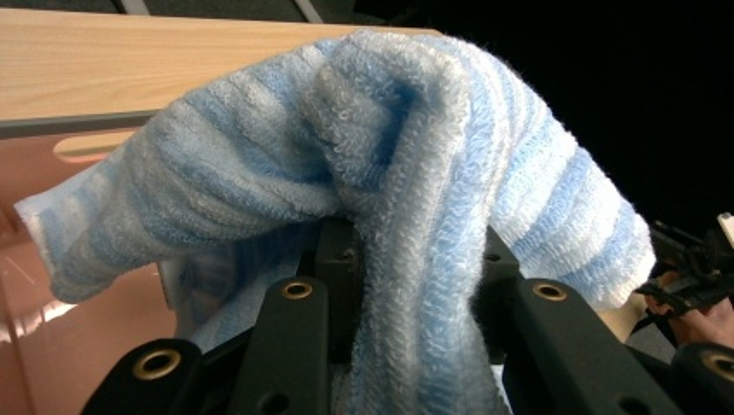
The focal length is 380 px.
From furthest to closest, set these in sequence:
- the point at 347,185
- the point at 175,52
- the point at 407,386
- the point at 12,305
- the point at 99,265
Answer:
the point at 175,52 > the point at 12,305 > the point at 99,265 > the point at 347,185 > the point at 407,386

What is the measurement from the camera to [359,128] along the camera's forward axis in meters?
0.09

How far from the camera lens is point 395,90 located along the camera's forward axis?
3.32 inches

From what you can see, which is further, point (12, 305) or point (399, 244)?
point (12, 305)

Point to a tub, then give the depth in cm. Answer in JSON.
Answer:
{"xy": [61, 344], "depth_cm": 23.9}

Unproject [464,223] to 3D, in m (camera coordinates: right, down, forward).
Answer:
(0.020, 0.003, 0.079)

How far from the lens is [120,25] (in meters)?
0.39

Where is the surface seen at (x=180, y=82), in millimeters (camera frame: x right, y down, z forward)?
(-195, -132, 391)

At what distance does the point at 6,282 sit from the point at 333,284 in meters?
0.28

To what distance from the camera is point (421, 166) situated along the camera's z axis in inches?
3.12

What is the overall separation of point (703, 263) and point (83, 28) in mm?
722

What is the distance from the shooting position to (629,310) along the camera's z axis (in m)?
0.53

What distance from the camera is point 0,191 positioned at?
233 mm

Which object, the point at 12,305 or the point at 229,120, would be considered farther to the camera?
the point at 12,305

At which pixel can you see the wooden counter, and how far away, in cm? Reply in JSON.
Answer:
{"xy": [130, 59], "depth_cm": 37.6}

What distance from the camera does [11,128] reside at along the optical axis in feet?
0.69

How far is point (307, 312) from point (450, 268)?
0.098 feet

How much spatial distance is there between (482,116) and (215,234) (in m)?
0.08

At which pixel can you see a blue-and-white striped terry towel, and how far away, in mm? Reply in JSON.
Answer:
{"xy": [390, 163], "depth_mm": 90}

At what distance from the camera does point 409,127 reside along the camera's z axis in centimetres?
8.2
